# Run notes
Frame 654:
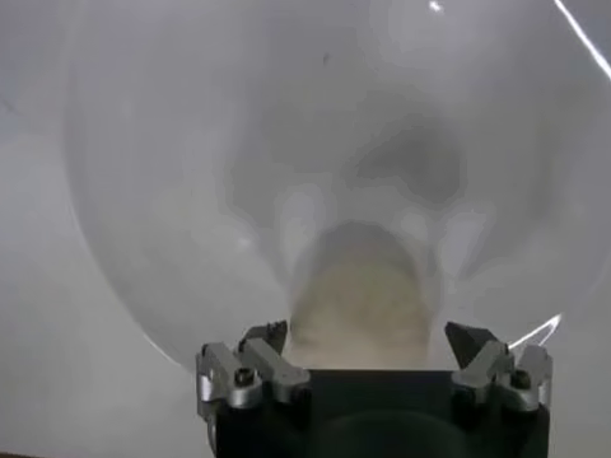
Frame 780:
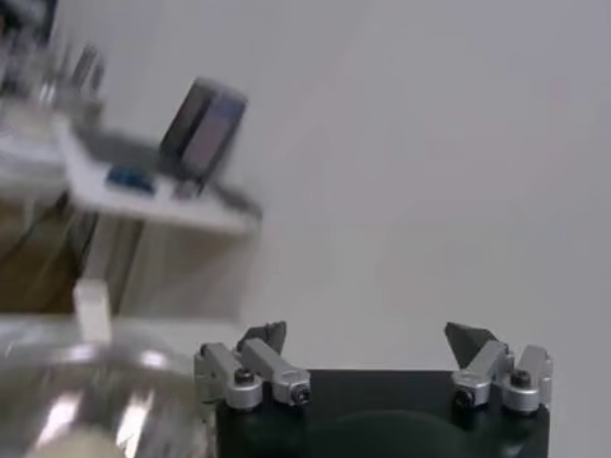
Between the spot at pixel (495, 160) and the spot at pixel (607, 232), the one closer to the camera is the spot at pixel (607, 232).
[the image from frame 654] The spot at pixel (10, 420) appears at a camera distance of 10.8 inches.
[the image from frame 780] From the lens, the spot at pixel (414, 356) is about 22.9 inches away.
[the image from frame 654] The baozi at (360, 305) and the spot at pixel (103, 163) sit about 6.5 inches from each other.
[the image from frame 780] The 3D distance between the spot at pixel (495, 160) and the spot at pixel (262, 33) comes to 28.3 inches.
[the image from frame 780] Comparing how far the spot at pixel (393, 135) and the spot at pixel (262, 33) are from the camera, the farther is the spot at pixel (262, 33).
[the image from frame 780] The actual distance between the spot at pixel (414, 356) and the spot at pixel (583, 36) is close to 17.3 inches.
